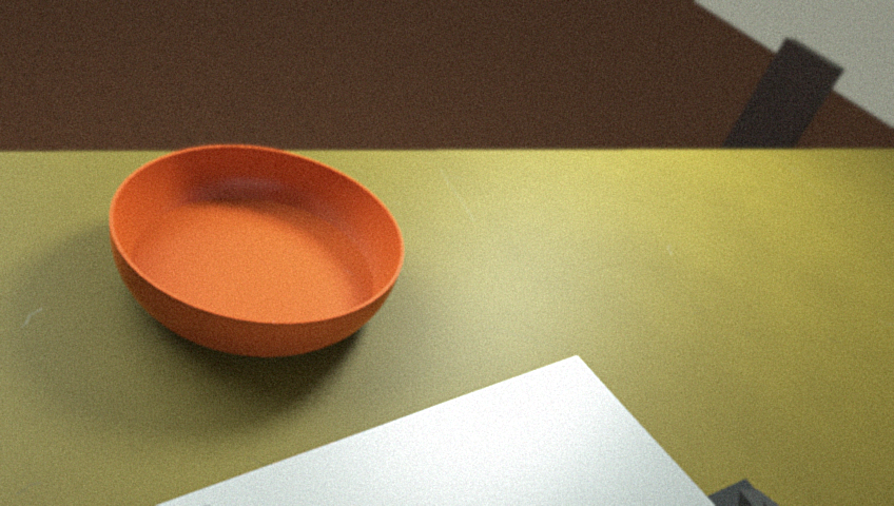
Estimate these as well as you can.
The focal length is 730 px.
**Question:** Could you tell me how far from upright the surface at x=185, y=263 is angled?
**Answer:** 90 degrees

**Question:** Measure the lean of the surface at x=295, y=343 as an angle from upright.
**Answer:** 12 degrees

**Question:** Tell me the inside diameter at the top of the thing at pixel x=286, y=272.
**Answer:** 4.9 inches

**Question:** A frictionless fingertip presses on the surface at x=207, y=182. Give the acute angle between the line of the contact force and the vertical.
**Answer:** 67 degrees

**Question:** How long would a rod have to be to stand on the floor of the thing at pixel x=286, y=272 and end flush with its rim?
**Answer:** 1.0 inches

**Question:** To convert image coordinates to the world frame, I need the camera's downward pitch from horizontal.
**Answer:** 35 degrees

